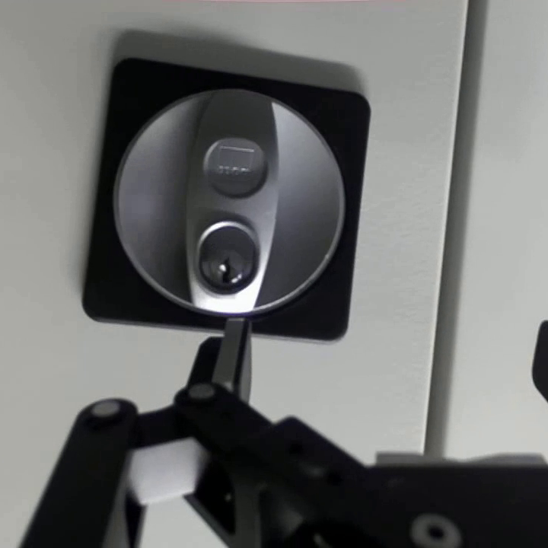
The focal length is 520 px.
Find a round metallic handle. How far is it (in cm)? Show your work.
Pixel: (230, 199)
Endpoints: (113, 210), (344, 196)
Apparent span = sqrt((344 - 113)^2 + (210 - 196)^2) = 231 px
Actual span ≈ 7.6 cm
Depth = focal length * actual span / apparent span = 520 * 7.6 / 231 = 17.1 cm
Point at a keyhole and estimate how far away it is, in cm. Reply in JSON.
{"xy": [227, 266], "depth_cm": 16.3}
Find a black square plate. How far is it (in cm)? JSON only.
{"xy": [109, 294], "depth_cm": 16.7}
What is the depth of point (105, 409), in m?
0.108
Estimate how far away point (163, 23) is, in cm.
17.5
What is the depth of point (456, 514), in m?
0.077
